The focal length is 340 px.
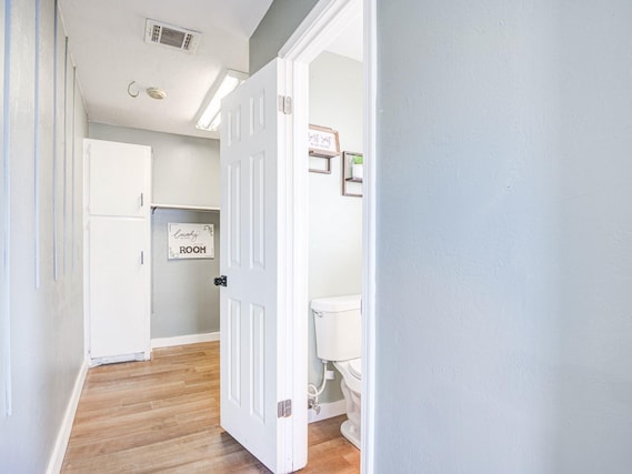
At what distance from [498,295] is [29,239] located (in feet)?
4.99

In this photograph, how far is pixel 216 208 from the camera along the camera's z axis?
3990mm

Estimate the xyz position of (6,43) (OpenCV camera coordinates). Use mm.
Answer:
(-889, -554, 975)

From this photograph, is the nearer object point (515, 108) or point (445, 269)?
point (515, 108)

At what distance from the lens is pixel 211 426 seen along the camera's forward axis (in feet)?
7.14

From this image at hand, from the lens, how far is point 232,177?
202 cm

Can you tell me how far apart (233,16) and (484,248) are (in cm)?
194

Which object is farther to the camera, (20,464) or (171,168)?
(171,168)

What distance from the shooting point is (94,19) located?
6.36ft

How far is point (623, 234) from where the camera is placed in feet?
1.78

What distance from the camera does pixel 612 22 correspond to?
0.56 meters

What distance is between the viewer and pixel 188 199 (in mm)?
3998

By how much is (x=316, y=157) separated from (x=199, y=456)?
6.13 feet

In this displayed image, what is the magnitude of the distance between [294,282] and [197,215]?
2735 millimetres

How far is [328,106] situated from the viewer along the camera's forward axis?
7.58 feet

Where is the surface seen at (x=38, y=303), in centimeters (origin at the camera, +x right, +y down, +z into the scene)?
(-112, 27, 137)

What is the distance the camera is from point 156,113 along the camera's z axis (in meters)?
3.32

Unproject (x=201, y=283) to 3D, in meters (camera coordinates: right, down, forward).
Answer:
(-1.36, 0.56, 4.07)

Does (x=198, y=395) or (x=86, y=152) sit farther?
(x=86, y=152)

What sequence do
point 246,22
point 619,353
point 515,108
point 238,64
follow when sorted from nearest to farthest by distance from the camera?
point 619,353, point 515,108, point 246,22, point 238,64

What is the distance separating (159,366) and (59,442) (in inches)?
58.1

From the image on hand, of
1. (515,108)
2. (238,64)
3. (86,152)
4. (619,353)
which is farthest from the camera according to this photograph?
(86,152)

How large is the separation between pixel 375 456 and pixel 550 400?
1.99ft
